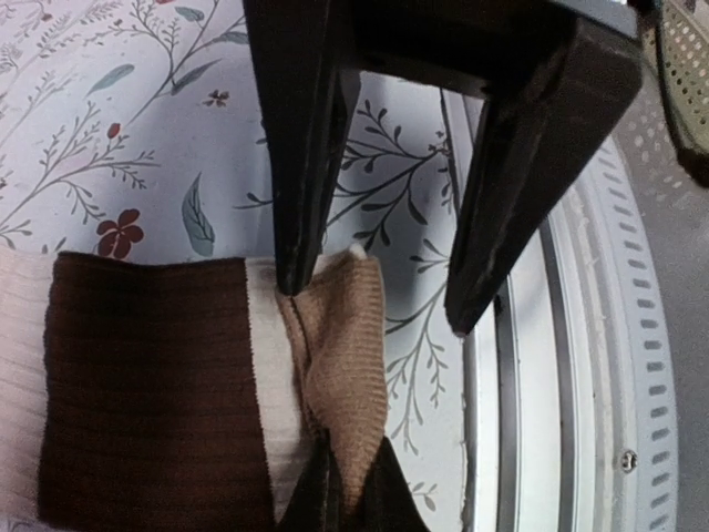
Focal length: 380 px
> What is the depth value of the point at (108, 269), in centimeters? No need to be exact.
10
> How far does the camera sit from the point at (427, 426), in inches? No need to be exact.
4
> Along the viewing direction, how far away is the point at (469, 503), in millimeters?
102
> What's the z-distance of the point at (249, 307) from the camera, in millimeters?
107
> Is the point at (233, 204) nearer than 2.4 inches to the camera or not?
No.
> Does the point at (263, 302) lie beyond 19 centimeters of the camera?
No.
